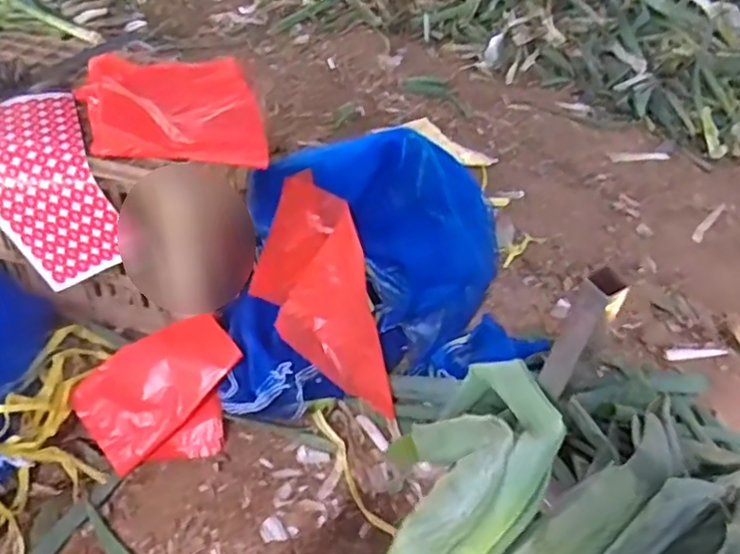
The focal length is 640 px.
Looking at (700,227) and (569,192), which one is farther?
(569,192)

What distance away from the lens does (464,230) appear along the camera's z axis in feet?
3.671

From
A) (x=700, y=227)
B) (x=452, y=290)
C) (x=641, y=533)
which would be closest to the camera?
(x=641, y=533)

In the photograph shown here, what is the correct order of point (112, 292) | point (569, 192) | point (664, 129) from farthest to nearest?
point (664, 129) > point (569, 192) > point (112, 292)

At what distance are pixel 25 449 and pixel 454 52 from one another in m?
1.505

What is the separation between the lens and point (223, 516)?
810 mm

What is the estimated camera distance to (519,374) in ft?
1.841

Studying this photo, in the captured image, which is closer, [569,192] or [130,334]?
[130,334]

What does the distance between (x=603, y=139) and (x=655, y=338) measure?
0.636m

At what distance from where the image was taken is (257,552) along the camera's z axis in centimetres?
78.2

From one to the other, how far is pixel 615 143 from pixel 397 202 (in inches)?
30.41

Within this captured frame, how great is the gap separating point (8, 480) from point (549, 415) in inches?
26.31

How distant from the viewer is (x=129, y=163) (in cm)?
81.8

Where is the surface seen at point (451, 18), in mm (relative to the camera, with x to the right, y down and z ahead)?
(250, -796, 1957)

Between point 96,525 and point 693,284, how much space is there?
3.558ft

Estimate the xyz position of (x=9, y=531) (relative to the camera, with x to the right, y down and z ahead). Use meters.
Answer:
(-0.439, 0.310, 0.775)

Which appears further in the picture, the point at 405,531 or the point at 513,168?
the point at 513,168

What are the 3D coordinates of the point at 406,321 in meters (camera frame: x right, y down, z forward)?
(0.060, 0.073, 1.045)

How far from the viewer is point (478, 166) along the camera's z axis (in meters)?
1.453

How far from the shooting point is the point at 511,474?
464 millimetres

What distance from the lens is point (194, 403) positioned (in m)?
0.861

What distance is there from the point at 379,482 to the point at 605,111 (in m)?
1.237

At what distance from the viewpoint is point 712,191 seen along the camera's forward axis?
1454mm
